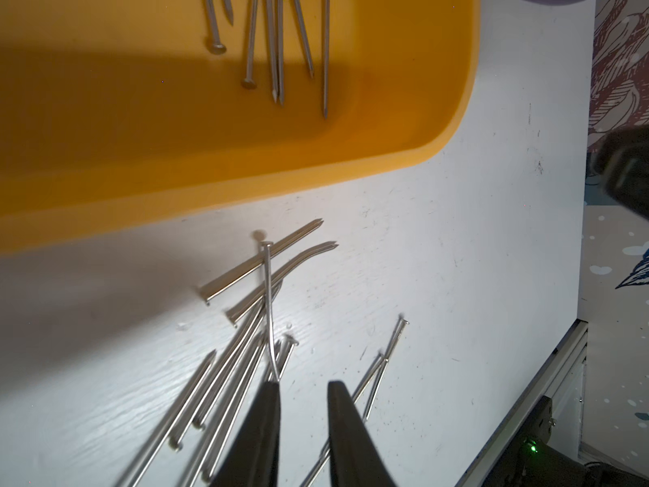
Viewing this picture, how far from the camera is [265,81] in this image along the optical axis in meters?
0.127

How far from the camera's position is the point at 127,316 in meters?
0.105

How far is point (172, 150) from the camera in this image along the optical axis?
107 mm

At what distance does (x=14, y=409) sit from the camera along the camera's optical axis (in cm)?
8.9

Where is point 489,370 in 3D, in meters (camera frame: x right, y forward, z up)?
(0.185, 0.324, -0.134)

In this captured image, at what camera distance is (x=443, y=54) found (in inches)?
4.55

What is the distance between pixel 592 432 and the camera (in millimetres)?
621

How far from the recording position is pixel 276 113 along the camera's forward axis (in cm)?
13.3

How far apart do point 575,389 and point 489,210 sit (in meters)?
0.495

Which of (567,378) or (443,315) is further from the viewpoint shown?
(567,378)

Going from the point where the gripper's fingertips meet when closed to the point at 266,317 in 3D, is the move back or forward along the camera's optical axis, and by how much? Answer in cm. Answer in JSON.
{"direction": "forward", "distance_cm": 4.8}

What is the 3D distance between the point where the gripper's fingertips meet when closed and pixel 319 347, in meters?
0.073

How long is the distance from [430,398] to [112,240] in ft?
0.876

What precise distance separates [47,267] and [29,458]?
0.065 m

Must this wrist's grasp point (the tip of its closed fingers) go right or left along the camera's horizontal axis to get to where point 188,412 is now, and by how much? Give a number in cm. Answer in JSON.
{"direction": "left", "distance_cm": 5.8}

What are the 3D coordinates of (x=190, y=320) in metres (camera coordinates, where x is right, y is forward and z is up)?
(-0.061, 0.120, -0.033)

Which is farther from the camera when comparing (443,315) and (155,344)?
(443,315)

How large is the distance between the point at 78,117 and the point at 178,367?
0.327 feet

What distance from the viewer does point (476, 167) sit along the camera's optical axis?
25.7 centimetres

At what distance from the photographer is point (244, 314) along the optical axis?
0.441ft

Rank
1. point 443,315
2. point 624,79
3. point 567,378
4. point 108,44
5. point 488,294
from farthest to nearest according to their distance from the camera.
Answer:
1. point 567,378
2. point 624,79
3. point 488,294
4. point 443,315
5. point 108,44

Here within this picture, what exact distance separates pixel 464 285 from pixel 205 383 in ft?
0.774

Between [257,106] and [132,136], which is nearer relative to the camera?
[132,136]

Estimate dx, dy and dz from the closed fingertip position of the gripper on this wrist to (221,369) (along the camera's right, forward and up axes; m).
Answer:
(-0.045, 0.036, -0.009)

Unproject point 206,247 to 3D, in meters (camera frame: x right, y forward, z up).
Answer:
(-0.054, 0.121, -0.002)

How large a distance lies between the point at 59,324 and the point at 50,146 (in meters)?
0.059

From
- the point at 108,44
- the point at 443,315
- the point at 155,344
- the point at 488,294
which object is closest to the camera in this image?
the point at 108,44
